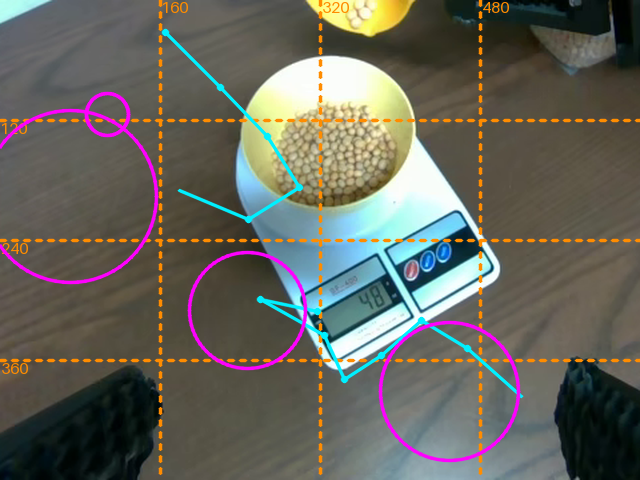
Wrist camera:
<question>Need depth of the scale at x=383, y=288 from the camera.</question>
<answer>12.7 in</answer>
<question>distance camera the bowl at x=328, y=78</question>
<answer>12.9 in</answer>
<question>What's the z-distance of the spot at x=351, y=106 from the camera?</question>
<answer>13.3 in</answer>
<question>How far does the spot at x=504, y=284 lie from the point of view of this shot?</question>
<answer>13.0 in</answer>
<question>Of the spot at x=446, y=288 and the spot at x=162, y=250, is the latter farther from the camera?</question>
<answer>Yes</answer>
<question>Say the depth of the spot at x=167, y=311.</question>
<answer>14.1 in</answer>
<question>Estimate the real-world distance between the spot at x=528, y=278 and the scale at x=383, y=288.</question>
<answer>4.6 in</answer>
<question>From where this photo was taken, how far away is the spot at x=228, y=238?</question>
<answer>14.6 in</answer>
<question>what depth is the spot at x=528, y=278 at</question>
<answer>13.0 in</answer>
